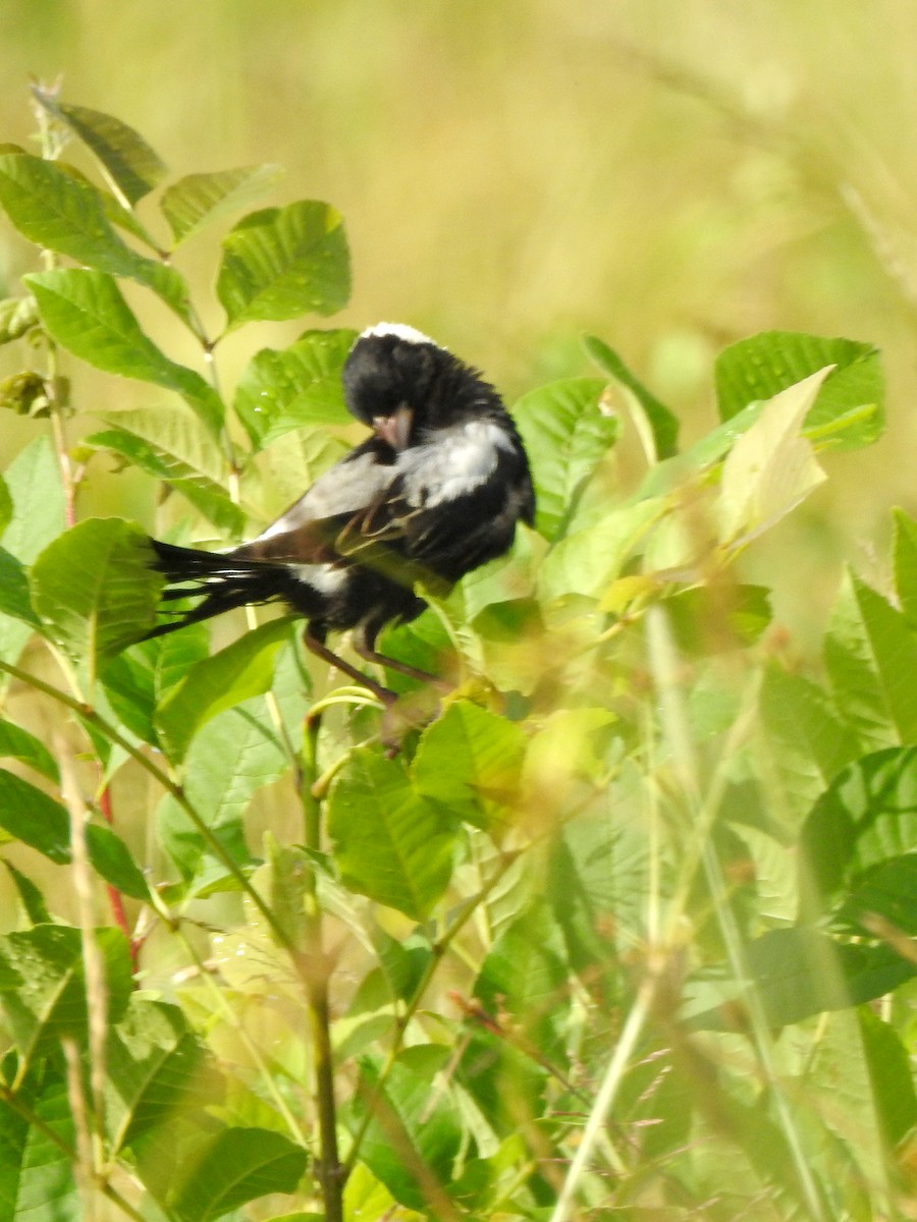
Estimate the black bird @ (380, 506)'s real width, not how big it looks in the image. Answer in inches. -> About 2.3 in, judging by the image.
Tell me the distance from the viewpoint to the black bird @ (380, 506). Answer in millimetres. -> Close to 839 mm.
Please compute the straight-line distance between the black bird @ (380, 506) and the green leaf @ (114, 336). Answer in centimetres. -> It comes to 17.5 cm.
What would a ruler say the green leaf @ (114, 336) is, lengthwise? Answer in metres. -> It measures roughly 0.070 m.
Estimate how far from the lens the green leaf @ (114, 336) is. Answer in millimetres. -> Estimated at 685 mm.
